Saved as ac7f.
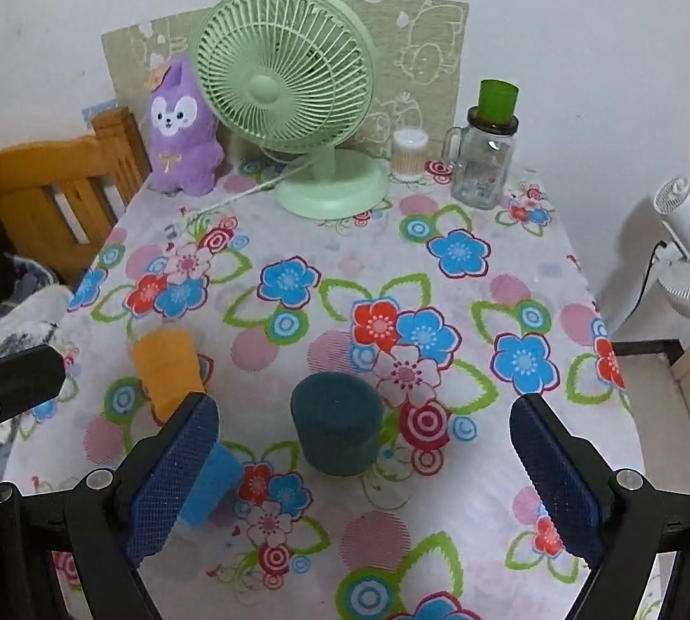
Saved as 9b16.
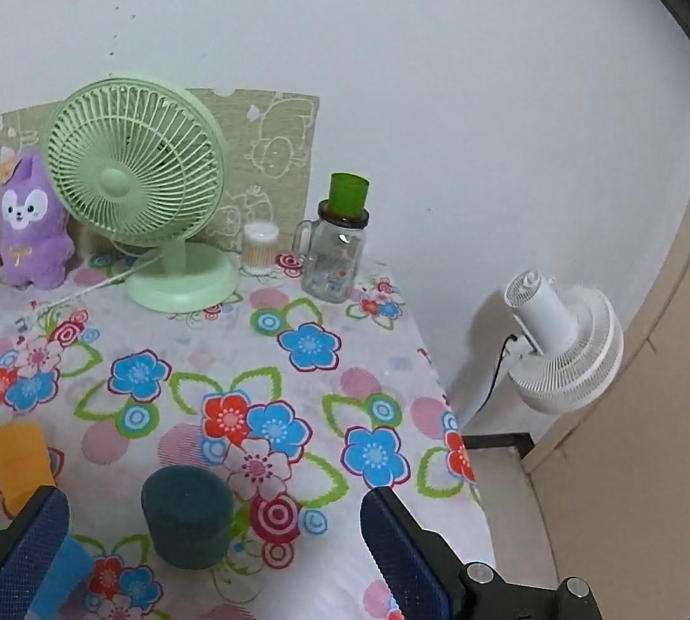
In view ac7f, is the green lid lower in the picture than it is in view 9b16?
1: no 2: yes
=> 1
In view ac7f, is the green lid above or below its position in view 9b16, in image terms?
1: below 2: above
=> 2
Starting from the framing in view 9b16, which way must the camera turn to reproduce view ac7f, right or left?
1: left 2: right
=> 1
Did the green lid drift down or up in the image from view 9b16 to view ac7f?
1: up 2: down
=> 1
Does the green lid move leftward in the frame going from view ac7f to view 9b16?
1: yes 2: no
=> 1
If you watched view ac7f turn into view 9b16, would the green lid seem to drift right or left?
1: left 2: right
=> 1
